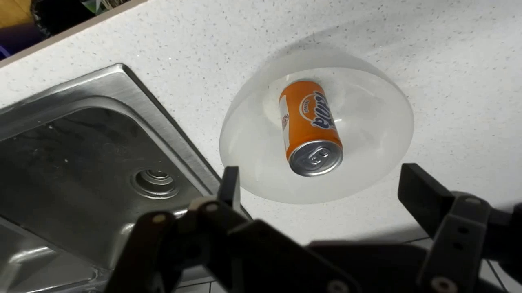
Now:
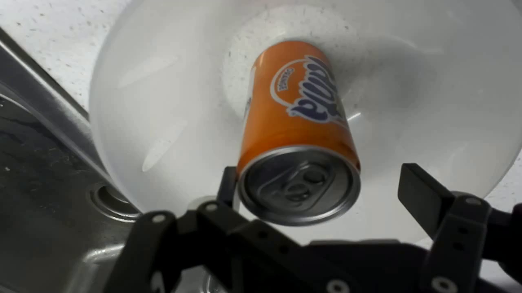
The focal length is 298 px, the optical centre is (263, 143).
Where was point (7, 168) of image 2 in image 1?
[66, 160]
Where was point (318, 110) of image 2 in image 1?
[324, 123]
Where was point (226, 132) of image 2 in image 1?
[261, 130]
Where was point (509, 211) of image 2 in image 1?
[430, 171]
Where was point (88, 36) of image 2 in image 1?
[188, 79]
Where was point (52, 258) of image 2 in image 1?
[98, 230]
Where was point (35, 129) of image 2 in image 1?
[96, 128]
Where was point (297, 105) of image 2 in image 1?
[315, 120]
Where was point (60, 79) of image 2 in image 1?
[164, 102]
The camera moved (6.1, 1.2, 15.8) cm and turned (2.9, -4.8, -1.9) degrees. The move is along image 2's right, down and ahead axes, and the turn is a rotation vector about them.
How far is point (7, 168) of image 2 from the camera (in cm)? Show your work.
Same point in image 1: (66, 160)
Lens distortion: small
Without the rotation = (66, 160) rotated by (-2.9, 4.8, 1.9) degrees = (99, 168)
Shift in x = 99 - 7 = 92 px
Pixels from centre = 99 - 263 = -164 px
Depth = (focal length · move right - pixels from centre · move ahead) / shift = (298 · 6.1 - (-164) · 15.8) / 92 = (1817.8 - (-2591.2)) / 92 = 4409 / 92 = 47.9 cm
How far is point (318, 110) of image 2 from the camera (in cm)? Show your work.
Same point in image 1: (324, 123)
Lens distortion: small
Without the rotation = (324, 123) rotated by (-2.9, 4.8, 1.9) degrees = (351, 140)
Shift in x = 351 - 318 = 33 px
Pixels from centre = 351 - 263 = 88 px
Depth = (focal length · move right - pixels from centre · move ahead) / shift = (298 · 6.1 - 88 · 15.8) / 33 = (1817.8 - 1390.4) / 33 = 427.4 / 33 = 13.0 cm
